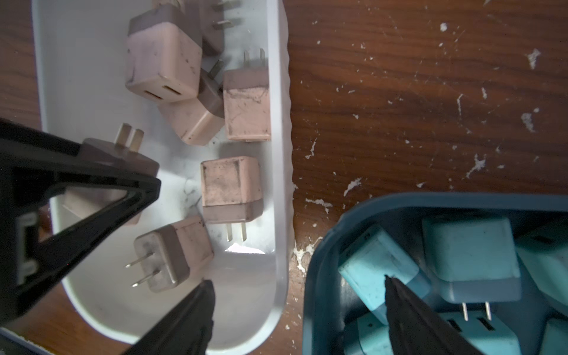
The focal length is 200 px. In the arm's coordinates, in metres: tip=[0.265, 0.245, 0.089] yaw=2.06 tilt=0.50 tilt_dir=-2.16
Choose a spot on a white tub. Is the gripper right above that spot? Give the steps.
White tub: at (87, 102)
Where the gripper would land: (301, 286)
Offset right in the image ≈ -0.162 m
Offset up in the image ≈ 0.100 m
Image right, in the arm's axes = (cos(yaw), sin(yaw)) = (cos(2.06), sin(2.06)) = (-0.470, 0.883)
Image up, in the arm's axes = (-sin(yaw), cos(yaw)) = (-0.883, -0.470)
Move = offset right × image right + offset up × image up = -0.162 × (-0.470, 0.883) + 0.100 × (-0.883, -0.470) = (-0.012, -0.190) m
Target = tip + move = (0.265, 0.245) + (-0.012, -0.190) = (0.253, 0.055) m
Distance to move = √((-0.012)² + (-0.190)²) = 0.190 m
Lined up (within 0.02 m)? 0.190 ≥ 0.02, so no
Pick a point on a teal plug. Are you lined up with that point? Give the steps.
Teal plug: at (472, 263)
Where the gripper would land: (301, 286)
Offset right in the image ≈ 0.094 m
Offset up in the image ≈ 0.004 m
Image right, in the arm's axes = (cos(yaw), sin(yaw)) = (cos(2.06), sin(2.06)) = (-0.470, 0.883)
Image up, in the arm's axes = (-sin(yaw), cos(yaw)) = (-0.883, -0.470)
Move = offset right × image right + offset up × image up = 0.094 × (-0.470, 0.883) + 0.004 × (-0.883, -0.470) = (-0.048, 0.081) m
Target = tip + move = (0.265, 0.245) + (-0.048, 0.081) = (0.217, 0.326) m
Distance to move = √((-0.048)² + 0.081²) = 0.094 m
Lined up (within 0.02 m)? 0.094 ≥ 0.02, so no
